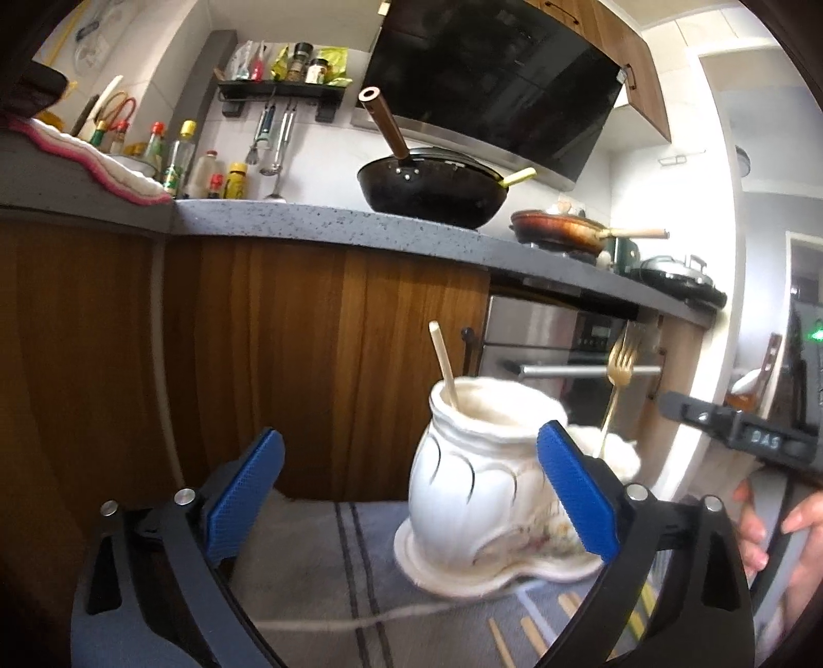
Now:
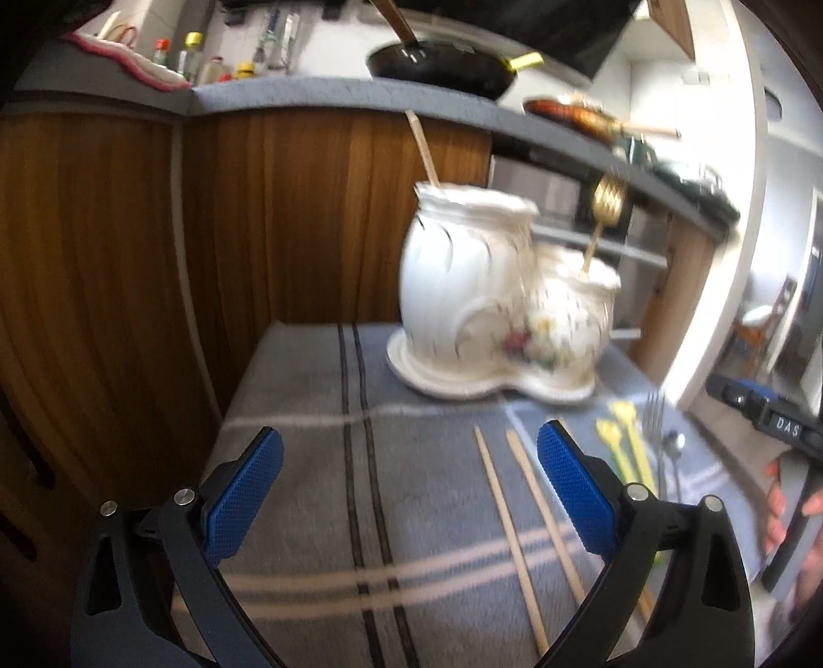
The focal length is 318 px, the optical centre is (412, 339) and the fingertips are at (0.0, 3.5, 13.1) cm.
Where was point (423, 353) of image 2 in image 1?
[436, 560]
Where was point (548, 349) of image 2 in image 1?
[564, 545]
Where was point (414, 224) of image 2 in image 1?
[427, 436]
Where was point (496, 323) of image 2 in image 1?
[516, 540]
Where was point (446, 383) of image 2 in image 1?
[460, 584]
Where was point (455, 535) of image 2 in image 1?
out of view
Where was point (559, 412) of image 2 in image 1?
[571, 586]
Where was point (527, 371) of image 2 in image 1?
[541, 559]
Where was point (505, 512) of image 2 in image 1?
out of view
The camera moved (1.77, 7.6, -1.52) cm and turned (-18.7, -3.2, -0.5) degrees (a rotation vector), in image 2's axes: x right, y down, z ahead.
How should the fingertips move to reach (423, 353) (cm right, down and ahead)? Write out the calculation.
Match in image 1: (436, 560)
Lens distortion: too large to triangulate
Depth by eye ≈ 22.9 cm
Right of the camera = (x − centre x) × depth ÷ focal length = (423 − 412) × 22.9 ÷ 318 = 0.8 cm
Down from the camera = (y − centre y) × depth ÷ focal length = (353 − 339) × 22.9 ÷ 318 = 1.0 cm
From the fingertips = (right, down, depth) − fingertips = (0.8, 1.0, 22.9) − (0.0, 3.5, 13.1) = (0.8, -2.5, 9.8) cm
Between the fingers? no
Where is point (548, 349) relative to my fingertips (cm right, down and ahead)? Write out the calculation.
Match in image 1: (564, 545)
Lens distortion: too large to triangulate
Depth by eye ≈ 21.2 cm
Right of the camera ≈ 9.7 cm
Down from the camera ≈ 0.7 cm
From the fingertips = (right, down, depth) − fingertips = (9.7, 0.7, 21.2) − (0.0, 3.5, 13.1) = (9.7, -2.8, 8.1) cm
Between the fingers? no
